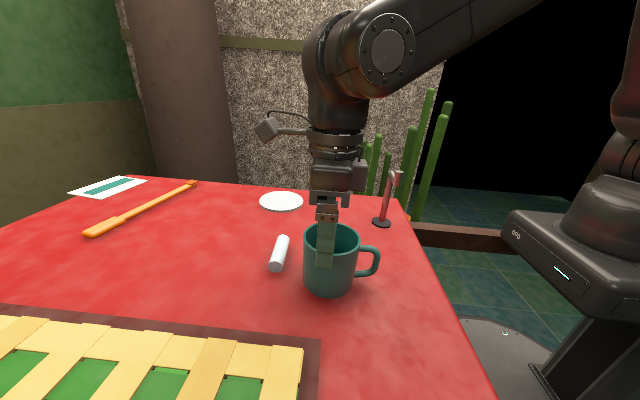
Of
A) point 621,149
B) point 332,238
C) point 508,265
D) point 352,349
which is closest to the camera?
point 332,238

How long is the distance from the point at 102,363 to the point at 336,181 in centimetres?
32.6

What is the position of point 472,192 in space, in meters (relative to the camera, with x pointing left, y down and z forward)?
(-1.836, -0.090, 2.841)

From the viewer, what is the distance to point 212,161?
161.6 cm

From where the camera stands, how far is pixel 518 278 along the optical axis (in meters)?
1.537

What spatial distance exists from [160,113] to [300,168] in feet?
3.485

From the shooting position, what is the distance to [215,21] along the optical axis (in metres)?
1.444

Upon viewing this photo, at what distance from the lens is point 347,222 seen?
0.582 meters

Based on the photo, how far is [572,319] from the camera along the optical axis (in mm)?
1274

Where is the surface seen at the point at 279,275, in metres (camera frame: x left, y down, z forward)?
(0.070, 0.131, 0.409)

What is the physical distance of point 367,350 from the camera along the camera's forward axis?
0.990 ft

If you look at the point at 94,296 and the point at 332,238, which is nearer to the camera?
the point at 332,238

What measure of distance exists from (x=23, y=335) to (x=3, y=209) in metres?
1.525

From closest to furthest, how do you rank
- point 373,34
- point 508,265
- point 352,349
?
1. point 373,34
2. point 352,349
3. point 508,265

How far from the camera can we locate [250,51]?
1728mm

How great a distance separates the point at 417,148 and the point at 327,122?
1169mm

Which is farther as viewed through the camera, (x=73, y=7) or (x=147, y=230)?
(x=73, y=7)

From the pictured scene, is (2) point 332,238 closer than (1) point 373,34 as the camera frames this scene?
No

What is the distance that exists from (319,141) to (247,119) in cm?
187.6

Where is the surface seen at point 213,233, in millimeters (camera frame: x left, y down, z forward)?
(228, 72, 506)

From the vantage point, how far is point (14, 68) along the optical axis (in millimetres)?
1180

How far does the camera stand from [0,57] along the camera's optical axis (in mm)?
1128

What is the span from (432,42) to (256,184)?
212.3cm
